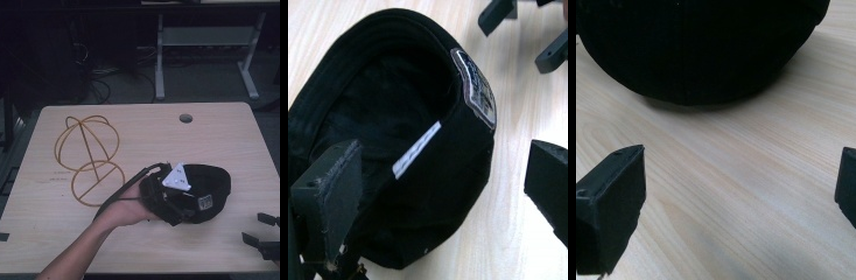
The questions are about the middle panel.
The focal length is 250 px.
Of point column 511, row 226 and point column 520, row 34, the one nearer the lens is point column 511, row 226.
The real-world distance between point column 520, row 34 and point column 511, row 226 is approximately 24 cm.
Looking through the camera, point column 485, row 243 is about 21 cm away.
Point column 496, row 19 and point column 338, row 75 are 17 cm apart.
